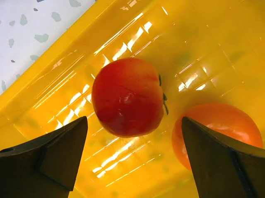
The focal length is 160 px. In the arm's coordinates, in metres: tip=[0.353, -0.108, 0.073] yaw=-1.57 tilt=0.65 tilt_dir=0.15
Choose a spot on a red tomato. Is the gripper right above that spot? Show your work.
Red tomato: pixel (127, 102)
Spot straight below the gripper: (134, 121)
Gap right in the image ≈ -0.003 m
Gap up in the image ≈ 0.021 m
Image right, in the arm's axes = (cos(yaw), sin(yaw)) = (cos(-1.57), sin(-1.57)) = (0.001, -1.000)
Image up, in the arm's axes = (-sin(yaw), cos(yaw)) = (1.000, 0.001)
Move = gap right * image right + gap up * image up = -0.003 * (0.001, -1.000) + 0.021 * (1.000, 0.001) = (0.021, 0.003) m
New position = tip + move = (0.353, -0.108) + (0.021, 0.003) = (0.374, -0.105) m
Distance to move = sqrt(0.021^2 + 0.003^2) = 0.021 m
Lined up (within 0.02 m)? 0.021 >= 0.02, so no
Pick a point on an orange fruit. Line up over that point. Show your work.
Orange fruit: pixel (227, 119)
Spot straight below the gripper: (134, 121)
Gap right in the image ≈ 0.086 m
Gap up in the image ≈ 0.001 m
Image right, in the arm's axes = (cos(yaw), sin(yaw)) = (cos(-1.57), sin(-1.57)) = (0.001, -1.000)
Image up, in the arm's axes = (-sin(yaw), cos(yaw)) = (1.000, 0.001)
Move = gap right * image right + gap up * image up = 0.086 * (0.001, -1.000) + 0.001 * (1.000, 0.001) = (0.001, -0.086) m
New position = tip + move = (0.353, -0.108) + (0.001, -0.086) = (0.354, -0.194) m
Distance to move = sqrt(0.001^2 + (-0.086)^2) = 0.086 m
Already lined up (within 0.02 m)? 0.086 >= 0.02, so no
